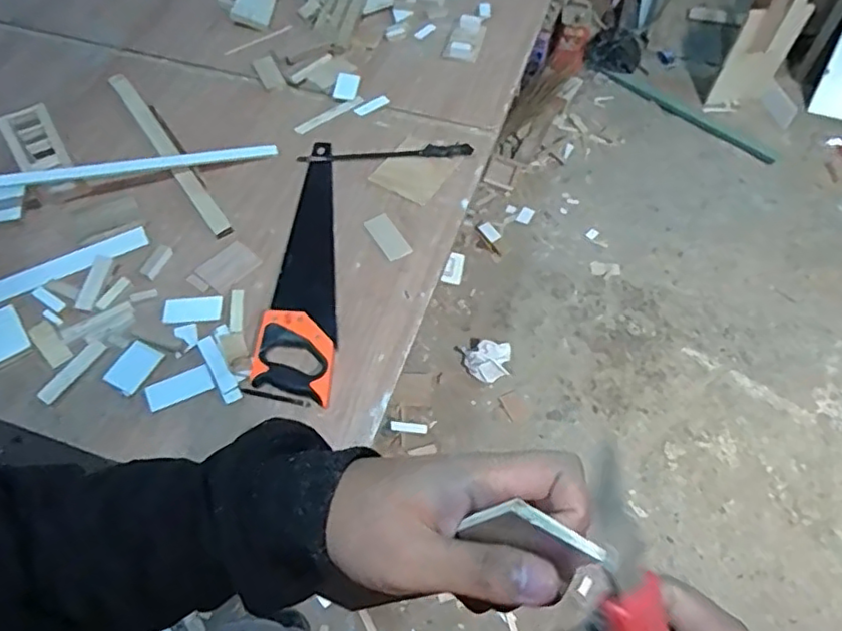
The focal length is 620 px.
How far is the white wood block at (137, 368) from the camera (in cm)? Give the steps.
Endpoints: (151, 346), (116, 388)
Physical size ~ 8.1 cm
Size in the image = sqrt((151 - 116)**2 + (388 - 346)**2) = 55 px
Depth = focal length * physical size / size in the image = 620 * 8.1 / 55 = 91.3 cm
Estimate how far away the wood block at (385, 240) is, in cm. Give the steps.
Endpoints: (373, 217), (402, 258)
Physical size ~ 8.3 cm
Size in the image = sqrt((402 - 373)**2 + (258 - 217)**2) = 50 px
Depth = focal length * physical size / size in the image = 620 * 8.3 / 50 = 102.9 cm
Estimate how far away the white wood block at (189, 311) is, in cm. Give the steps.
Endpoints: (163, 312), (222, 308)
Physical size ~ 9.2 cm
Size in the image = sqrt((222 - 163)**2 + (312 - 308)**2) = 59 px
Depth = focal length * physical size / size in the image = 620 * 9.2 / 59 = 96.7 cm
